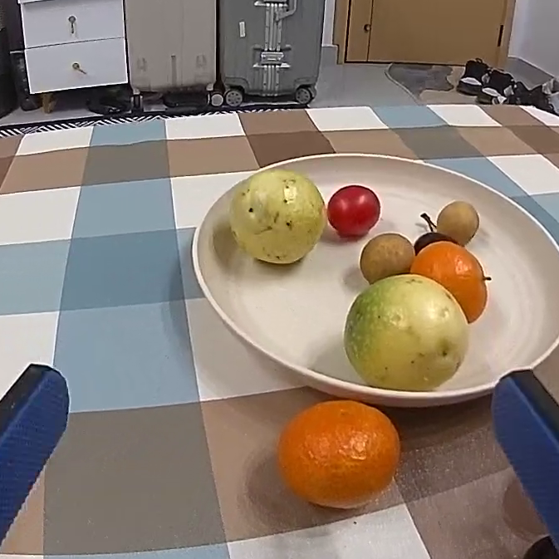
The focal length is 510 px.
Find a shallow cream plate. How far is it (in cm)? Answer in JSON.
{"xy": [211, 275], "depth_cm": 23.5}
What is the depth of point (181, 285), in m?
0.256
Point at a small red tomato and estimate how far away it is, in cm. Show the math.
Pixel: (353, 209)
Edges: (333, 230), (372, 191)
Apparent size = √((372 − 333)² + (230 − 191)²) = 55 px
Physical size ≈ 3.1 cm
Depth = focal length × physical size / apparent size = 510 × 3.1 / 55 = 28.7 cm
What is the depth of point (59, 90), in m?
1.543
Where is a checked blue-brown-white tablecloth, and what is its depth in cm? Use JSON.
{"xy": [95, 298], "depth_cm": 24.4}
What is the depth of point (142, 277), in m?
0.260
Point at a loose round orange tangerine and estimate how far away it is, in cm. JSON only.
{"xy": [339, 452], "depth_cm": 14.3}
